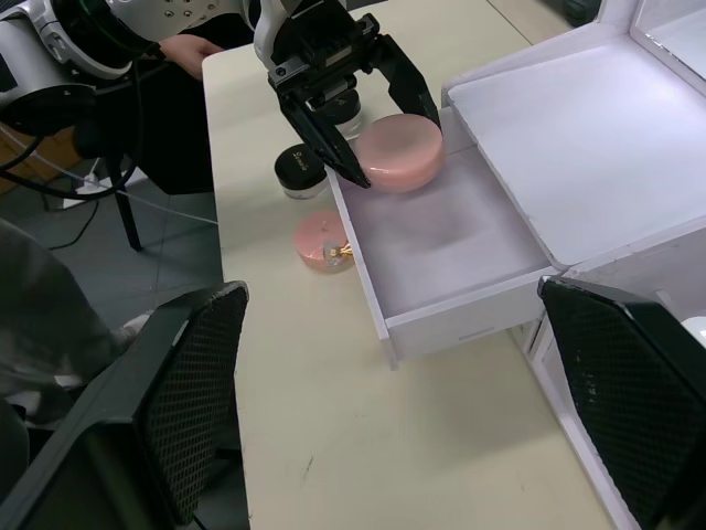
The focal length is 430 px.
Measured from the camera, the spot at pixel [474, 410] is 292 millimetres away.
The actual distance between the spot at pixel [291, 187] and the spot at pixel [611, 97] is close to 263 millimetres.
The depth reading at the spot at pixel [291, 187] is 411 millimetres.
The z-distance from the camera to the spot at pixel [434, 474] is 274 millimetres.
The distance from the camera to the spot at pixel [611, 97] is 264 millimetres.
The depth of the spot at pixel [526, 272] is 254 millimetres.
